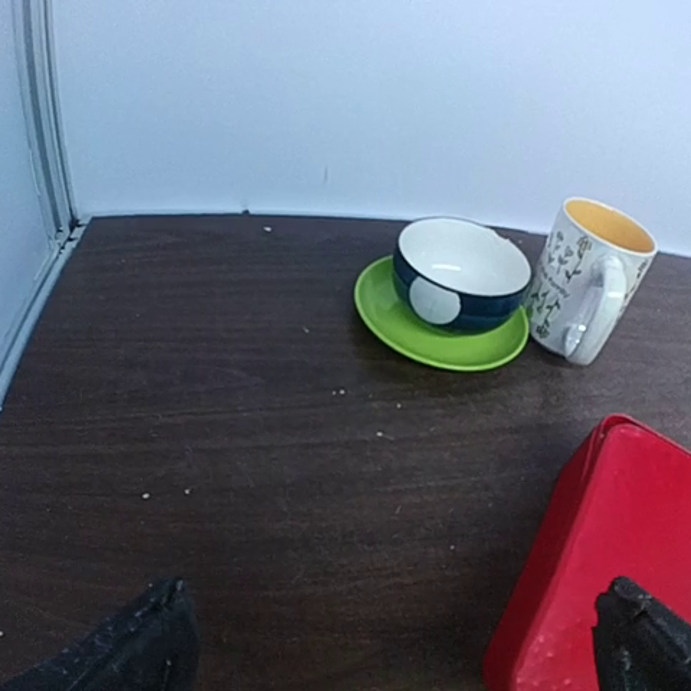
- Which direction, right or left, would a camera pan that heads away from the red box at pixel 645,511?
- left
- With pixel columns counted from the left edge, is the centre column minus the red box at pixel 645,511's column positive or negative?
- negative
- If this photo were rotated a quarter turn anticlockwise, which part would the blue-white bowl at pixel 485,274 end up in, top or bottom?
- top
